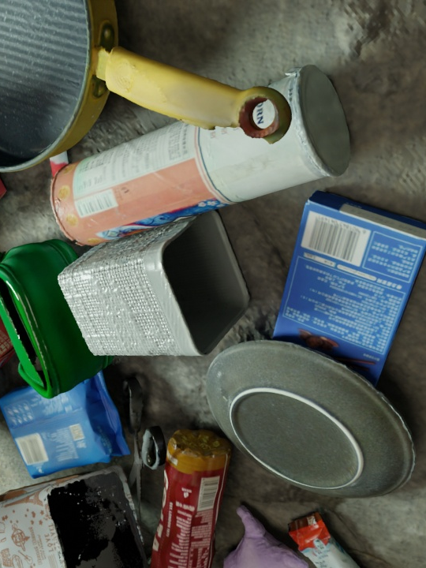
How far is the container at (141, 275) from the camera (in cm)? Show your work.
Opposite edges: (76, 323), (240, 269)
Physical size parallel to the image plane ≈ 13.7 cm
Size in pixels = √((240 - 76)² + (323 - 269)²) = 173 px
Focal length ≈ 720 px
Depth = focal length × physical size / size in pixels = 720 × 13.7 / 173 = 57.0 cm
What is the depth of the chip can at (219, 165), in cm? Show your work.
Opposite edges: (49, 198), (344, 114)
Physical size parallel to the image plane ≈ 21.7 cm
Size in pixels = √((344 - 49)² + (198 - 114)²) = 307 px
Depth = focal length × physical size / size in pixels = 720 × 21.7 / 307 = 50.9 cm
